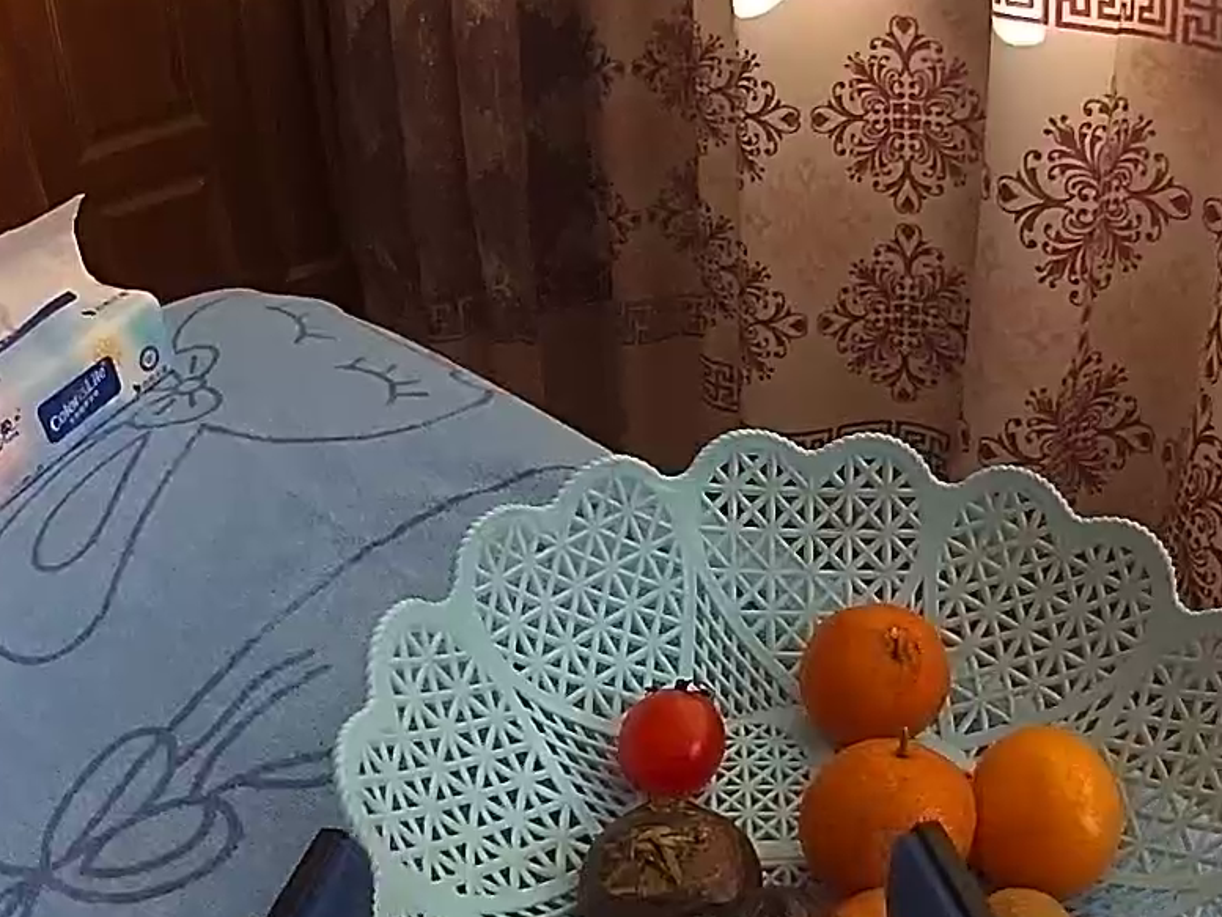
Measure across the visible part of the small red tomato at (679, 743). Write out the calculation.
Actual size: about 2.6 cm
Endpoints: (617, 743), (724, 743)
Apparent size = 724 - 617 = 107 px
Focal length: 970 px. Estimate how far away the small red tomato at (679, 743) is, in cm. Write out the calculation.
Distance = focal length * actual size / apparent size = 970 * 2.6 / 107 = 23.6 cm
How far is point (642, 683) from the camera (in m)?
0.26
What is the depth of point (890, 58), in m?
0.58
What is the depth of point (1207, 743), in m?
0.21
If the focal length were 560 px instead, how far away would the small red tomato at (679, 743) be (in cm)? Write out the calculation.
Distance = focal length * actual size / apparent size = 560 * 2.6 / 107 = 13.6 cm
